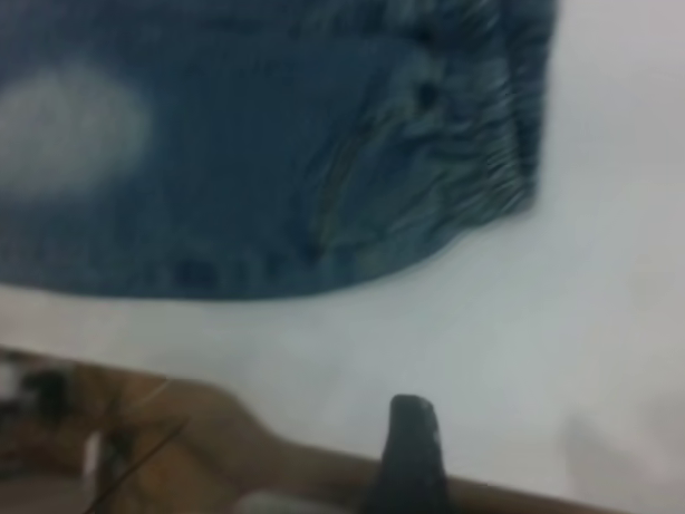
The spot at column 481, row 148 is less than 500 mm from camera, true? yes
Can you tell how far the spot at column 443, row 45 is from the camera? approx. 394 mm
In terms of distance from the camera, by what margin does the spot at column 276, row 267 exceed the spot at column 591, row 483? approx. 56 mm
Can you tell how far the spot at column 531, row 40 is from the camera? approx. 386 mm
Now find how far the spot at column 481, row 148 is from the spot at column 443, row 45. approx. 69 mm
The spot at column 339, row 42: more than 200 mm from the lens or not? yes
